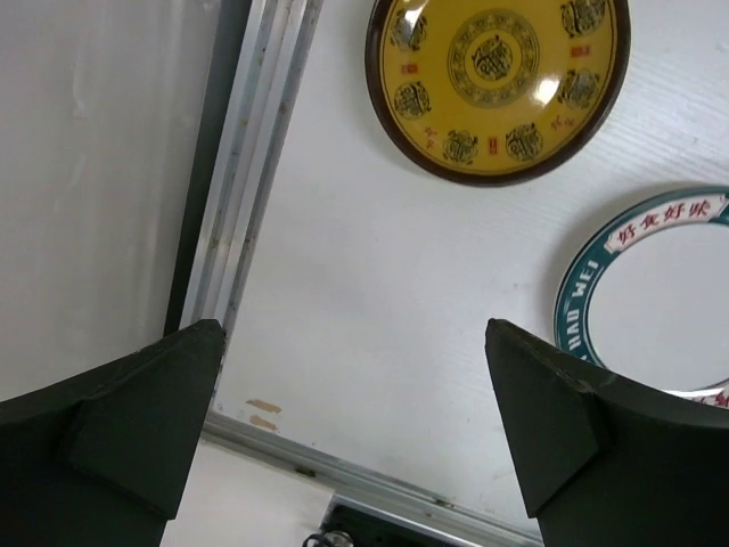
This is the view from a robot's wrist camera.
In the left-right direction, how far is the yellow plate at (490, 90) from the fingers?
[1] 83mm to the left
[2] 83mm to the right

2

How far away along the pointing direction is the yellow plate from the gripper fingertips?
[1] 183mm
[2] 396mm
[3] 85mm

1

